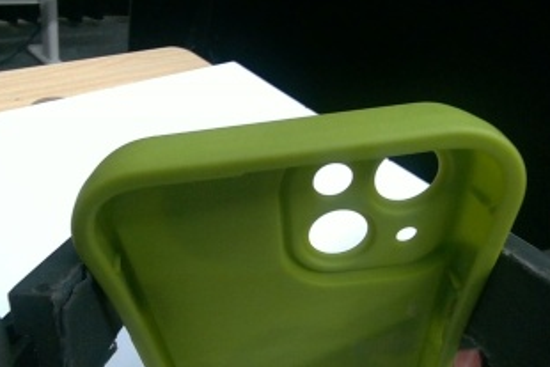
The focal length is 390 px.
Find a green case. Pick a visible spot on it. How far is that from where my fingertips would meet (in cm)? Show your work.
Where the fingertips would meet: pixel (288, 232), depth ≈ 11.2 cm
Green case: pixel (288, 332), depth ≈ 8.7 cm
Ahead = object depth − fingertip depth = 8.7 − 11.2 = -2.5 cm
Right of the fingertips ≈ -0.2 cm
Down from the fingertips ≈ 2.1 cm
Distance = √(ahead² + right² + down²) = √((-2.5)² + (-0.2)² + 2.1²) = 3.3 cm
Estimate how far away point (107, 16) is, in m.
2.318
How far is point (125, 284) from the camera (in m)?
0.072
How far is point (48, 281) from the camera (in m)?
0.067
